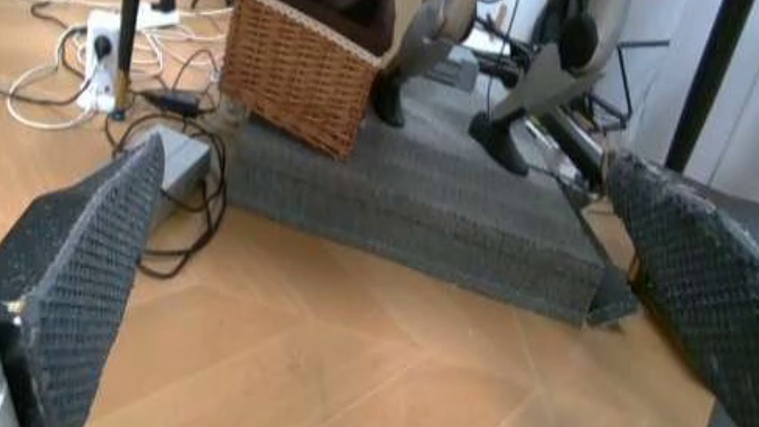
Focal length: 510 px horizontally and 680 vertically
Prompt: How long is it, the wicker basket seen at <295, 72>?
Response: 29.1cm

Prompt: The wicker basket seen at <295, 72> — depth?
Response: 100.7cm

